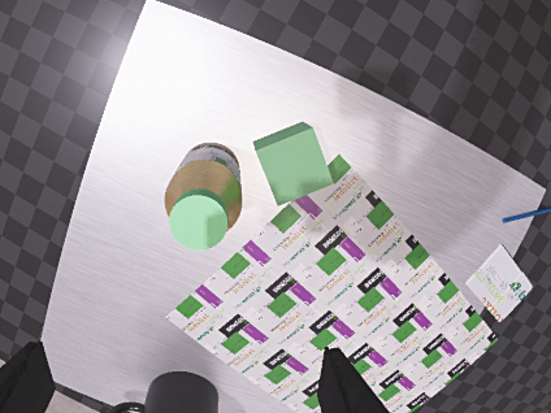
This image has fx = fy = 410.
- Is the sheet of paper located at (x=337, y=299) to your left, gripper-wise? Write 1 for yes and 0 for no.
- 0
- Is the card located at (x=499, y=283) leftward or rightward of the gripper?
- Right for the card located at (x=499, y=283).
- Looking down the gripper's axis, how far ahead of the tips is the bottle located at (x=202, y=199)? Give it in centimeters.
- About 12.4 centimeters, forward only.
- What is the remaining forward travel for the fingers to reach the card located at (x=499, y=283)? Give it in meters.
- Approx. 0.232 meters.
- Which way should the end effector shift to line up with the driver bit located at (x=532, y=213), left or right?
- Looks like right.
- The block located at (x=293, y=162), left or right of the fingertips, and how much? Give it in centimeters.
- Should be 5.8 centimeters to the right.
